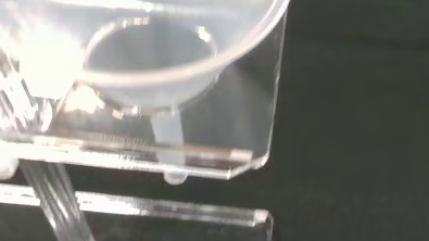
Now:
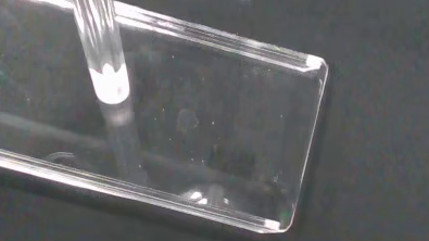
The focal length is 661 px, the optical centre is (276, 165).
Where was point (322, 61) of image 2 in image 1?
[267, 213]
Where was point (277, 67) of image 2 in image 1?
[229, 225]
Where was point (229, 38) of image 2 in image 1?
[186, 207]
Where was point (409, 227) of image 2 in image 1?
out of view
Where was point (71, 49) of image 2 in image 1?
[52, 239]
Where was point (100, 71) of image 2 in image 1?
out of view
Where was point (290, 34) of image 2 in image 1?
[238, 194]
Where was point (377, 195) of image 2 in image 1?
out of view
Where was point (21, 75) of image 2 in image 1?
out of view
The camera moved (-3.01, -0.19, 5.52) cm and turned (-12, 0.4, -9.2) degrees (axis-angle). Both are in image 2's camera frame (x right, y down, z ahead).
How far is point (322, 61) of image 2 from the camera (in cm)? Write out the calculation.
Match in image 1: (267, 213)
Lens distortion: small
Corrected for the turn = (267, 213) rotated by (12, -0.4, 9.2) degrees = (266, 72)
Disparity in x = 266 − 322 = -56 px
Pixels from centre = 266 − 276 = -10 px
Depth = (focal length × move right − pixels from centre × move ahead) ÷ disparity = (661 × (-3.01) − (-10) × 5.52) ÷ (-56) = (-1989.61 − (-55.2)) ÷ (-56) = -1934.41 ÷ (-56) = 34.5 cm
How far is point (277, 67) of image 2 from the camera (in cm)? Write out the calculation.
Match in image 1: (229, 225)
Lens distortion: small
Corrected for the turn = (229, 225) rotated by (12, -0.4, 9.2) degrees = (226, 78)
Disparity in x = 226 − 277 = -51 px
Pixels from centre = 226 − 276 = -50 px
Depth = (focal length × move right − pixels from centre × move ahead) ÷ disparity = (661 × (-3.01) − (-50) × 5.52) ÷ (-51) = (-1989.61 − (-276)) ÷ (-51) = -1713.61 ÷ (-51) = 33.6 cm
